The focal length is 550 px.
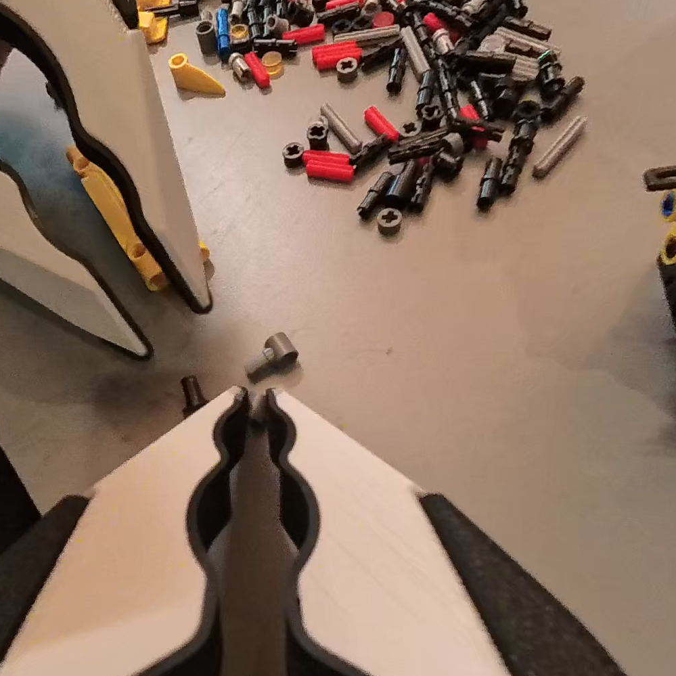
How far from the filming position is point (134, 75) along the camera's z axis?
0.136 m

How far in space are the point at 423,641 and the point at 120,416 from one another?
12.2cm

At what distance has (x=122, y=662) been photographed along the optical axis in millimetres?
58

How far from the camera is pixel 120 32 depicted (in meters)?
0.134

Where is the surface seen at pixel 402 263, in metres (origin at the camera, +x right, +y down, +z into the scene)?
(0.018, -0.020, 0.182)

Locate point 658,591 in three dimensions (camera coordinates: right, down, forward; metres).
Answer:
(0.074, 0.061, 0.130)

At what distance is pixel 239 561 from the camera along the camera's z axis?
0.135 metres

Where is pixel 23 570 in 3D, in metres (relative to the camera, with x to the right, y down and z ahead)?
(-0.047, 0.034, 0.070)

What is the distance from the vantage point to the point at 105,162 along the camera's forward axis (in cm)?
13.8

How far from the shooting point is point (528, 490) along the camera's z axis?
0.471 ft

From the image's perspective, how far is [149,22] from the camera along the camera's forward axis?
0.239m

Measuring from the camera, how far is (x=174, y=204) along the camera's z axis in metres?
0.144

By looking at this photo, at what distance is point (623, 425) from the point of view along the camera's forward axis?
0.151 meters
